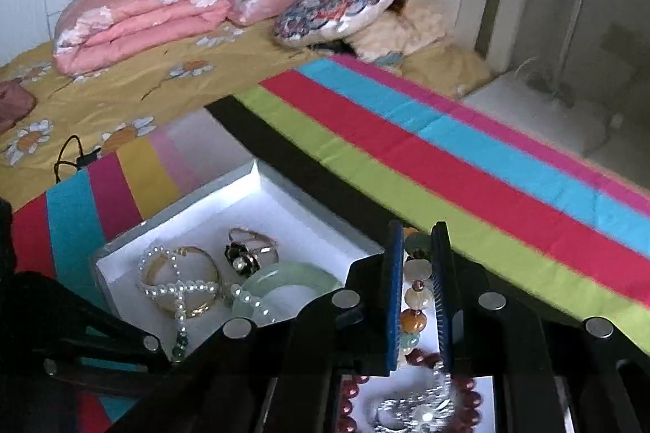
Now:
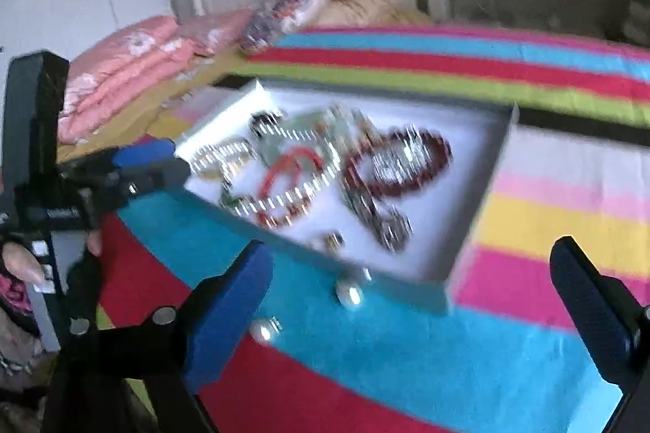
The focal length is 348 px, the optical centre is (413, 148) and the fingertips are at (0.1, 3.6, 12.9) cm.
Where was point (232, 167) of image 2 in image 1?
[190, 309]
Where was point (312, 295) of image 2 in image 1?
out of view
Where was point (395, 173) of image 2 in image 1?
[404, 430]
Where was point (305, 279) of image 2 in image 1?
out of view
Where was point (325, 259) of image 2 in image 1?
out of view
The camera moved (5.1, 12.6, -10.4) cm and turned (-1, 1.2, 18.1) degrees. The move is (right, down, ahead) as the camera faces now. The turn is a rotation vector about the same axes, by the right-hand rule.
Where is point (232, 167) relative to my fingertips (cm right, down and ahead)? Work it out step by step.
Match in image 1: (190, 309)
Lens distortion: too large to triangulate
Depth by eye ≈ 27.9 cm
Right of the camera ≈ -16.1 cm
Down from the camera ≈ 1.7 cm
From the fingertips = (right, down, depth) − fingertips = (-16.1, 1.7, 27.9) − (0.1, 3.6, 12.9) = (-16.2, -1.9, 15.0) cm
Would the fingertips close on that exact spot? no
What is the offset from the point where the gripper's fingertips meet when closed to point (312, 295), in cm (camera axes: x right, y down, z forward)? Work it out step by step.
Match in image 1: out of view, so can't triangulate
Depth by eye ≈ 18.3 cm
Right of the camera ≈ -5.9 cm
Down from the camera ≈ 8.6 cm
From the fingertips = (right, down, depth) − fingertips = (-5.9, 8.6, 18.3) − (0.1, 3.6, 12.9) = (-6.0, 5.0, 5.4) cm
Would the fingertips close on that exact spot? no
